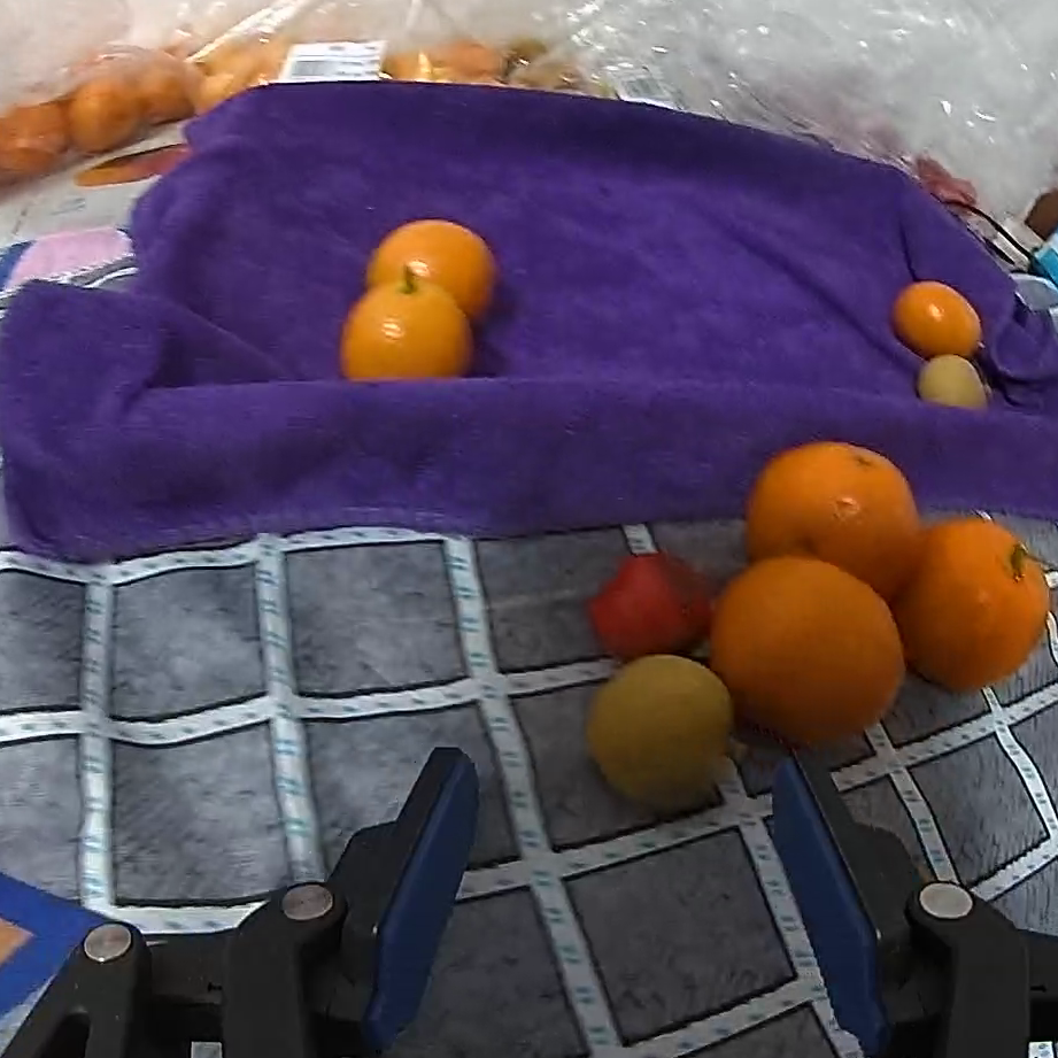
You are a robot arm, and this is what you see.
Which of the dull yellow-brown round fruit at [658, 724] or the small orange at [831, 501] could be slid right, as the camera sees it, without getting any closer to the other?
the small orange
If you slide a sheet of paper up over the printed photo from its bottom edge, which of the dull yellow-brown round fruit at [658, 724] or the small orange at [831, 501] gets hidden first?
the dull yellow-brown round fruit
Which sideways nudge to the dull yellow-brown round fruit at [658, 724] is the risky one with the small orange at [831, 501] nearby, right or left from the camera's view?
right
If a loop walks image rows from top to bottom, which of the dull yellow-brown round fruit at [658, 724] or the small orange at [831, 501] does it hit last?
the dull yellow-brown round fruit
